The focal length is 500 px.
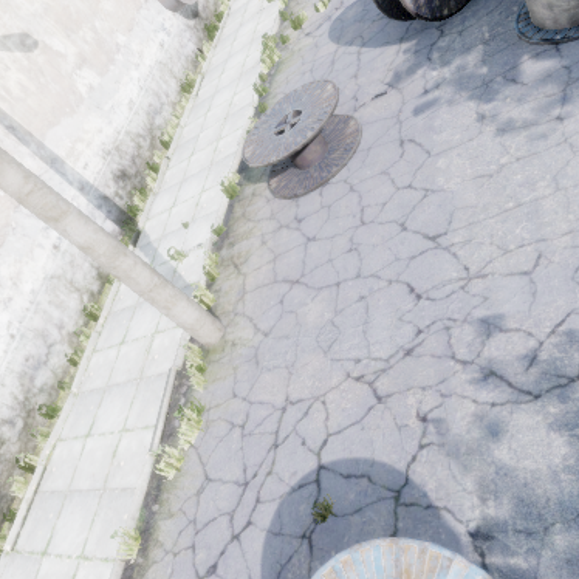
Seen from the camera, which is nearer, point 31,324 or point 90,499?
point 90,499

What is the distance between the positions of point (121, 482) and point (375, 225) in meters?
5.58

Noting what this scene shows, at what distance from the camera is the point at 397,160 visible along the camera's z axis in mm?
8200

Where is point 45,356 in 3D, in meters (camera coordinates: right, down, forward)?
(-5.25, 1.46, 10.20)

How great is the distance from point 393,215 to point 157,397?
4.81m

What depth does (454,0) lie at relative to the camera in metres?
9.57

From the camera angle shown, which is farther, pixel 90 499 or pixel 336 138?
pixel 336 138

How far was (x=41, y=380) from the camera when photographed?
997 cm

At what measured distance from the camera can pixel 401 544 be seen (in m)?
3.83

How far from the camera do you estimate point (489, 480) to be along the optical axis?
4609 millimetres

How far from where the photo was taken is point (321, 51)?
12.4 metres

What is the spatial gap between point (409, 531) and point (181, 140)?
1281cm

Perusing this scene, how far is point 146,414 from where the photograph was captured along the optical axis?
26.6 ft

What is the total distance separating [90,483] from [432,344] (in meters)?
5.96

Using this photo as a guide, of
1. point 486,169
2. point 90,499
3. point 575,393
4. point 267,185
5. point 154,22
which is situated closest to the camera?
point 575,393

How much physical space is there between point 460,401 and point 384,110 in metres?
5.95

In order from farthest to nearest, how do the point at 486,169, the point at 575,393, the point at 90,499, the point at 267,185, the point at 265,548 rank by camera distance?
the point at 267,185
the point at 90,499
the point at 486,169
the point at 265,548
the point at 575,393

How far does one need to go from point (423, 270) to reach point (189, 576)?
4.80m

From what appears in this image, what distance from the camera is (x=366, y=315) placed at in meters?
6.64

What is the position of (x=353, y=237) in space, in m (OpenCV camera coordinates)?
(0.95, -0.77, 7.70)

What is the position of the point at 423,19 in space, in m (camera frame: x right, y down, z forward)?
(2.38, -4.85, 9.44)

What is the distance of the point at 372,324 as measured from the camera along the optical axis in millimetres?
6487
